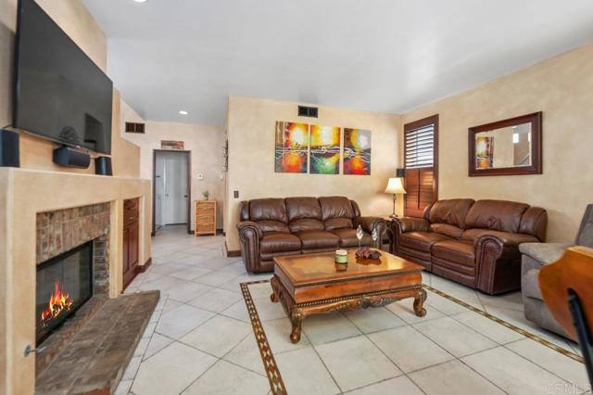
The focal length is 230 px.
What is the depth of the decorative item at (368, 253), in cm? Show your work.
Edge pixels: (355, 253), (381, 254)
Real size ≈ 27.8 cm
Size in the image = √((381 - 355)² + (254 - 253)²) = 26 px
Distance from the camera = focal length · real size / size in the image = 230 · 27.8 / 26 = 245.9 cm
